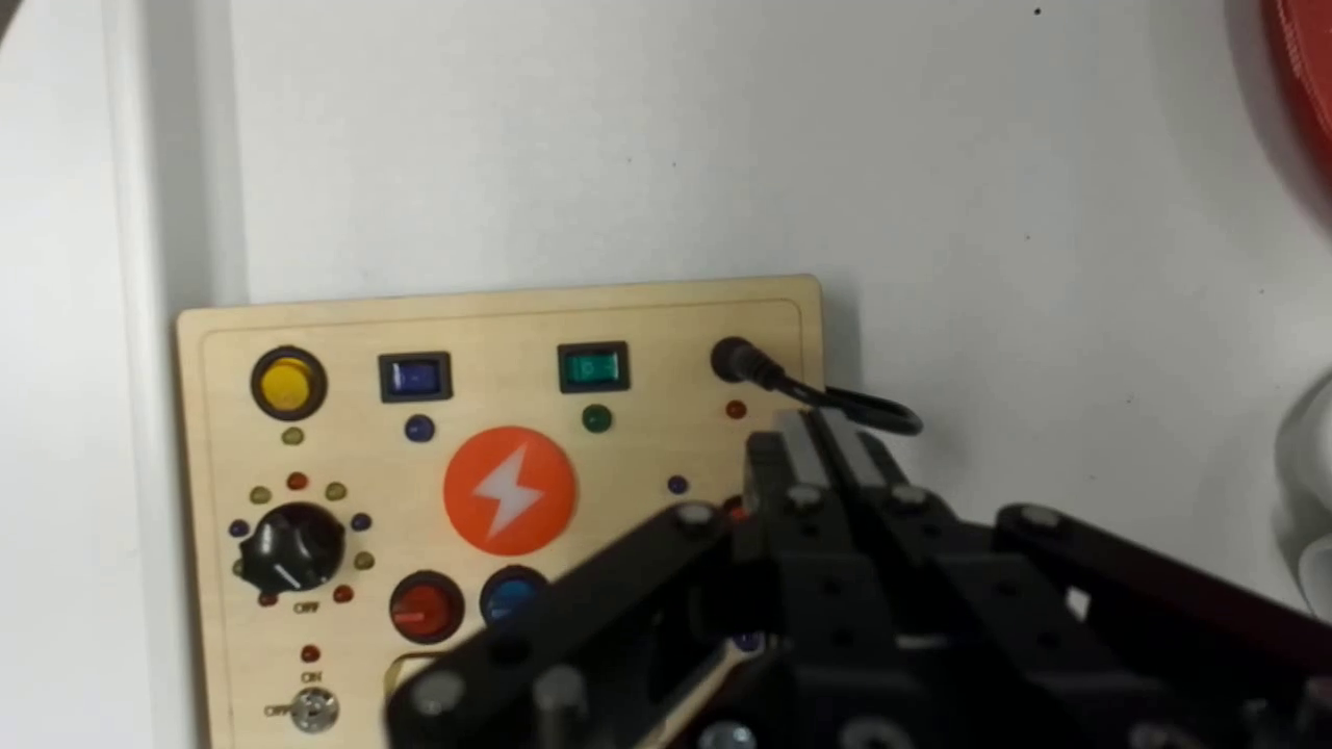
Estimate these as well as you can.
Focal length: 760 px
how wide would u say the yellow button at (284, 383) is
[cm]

Just about 1.6 cm.

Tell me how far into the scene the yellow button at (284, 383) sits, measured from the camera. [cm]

Close to 24.0 cm.

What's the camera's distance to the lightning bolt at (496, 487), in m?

Close to 0.241 m.

